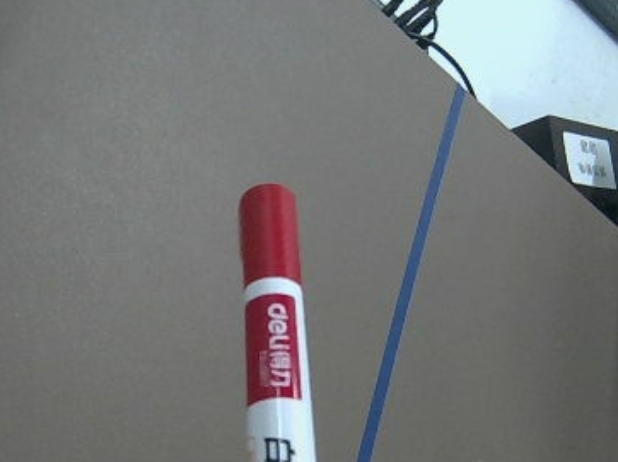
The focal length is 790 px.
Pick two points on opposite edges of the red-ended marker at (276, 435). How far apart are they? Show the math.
True span: about 1.3 cm
Opposite edges: (248, 437), (313, 434)
Apparent span = sqrt((313 - 248)^2 + (437 - 434)^2) = 65 px
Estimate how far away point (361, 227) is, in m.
0.47
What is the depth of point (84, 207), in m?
0.37
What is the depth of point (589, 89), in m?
0.83
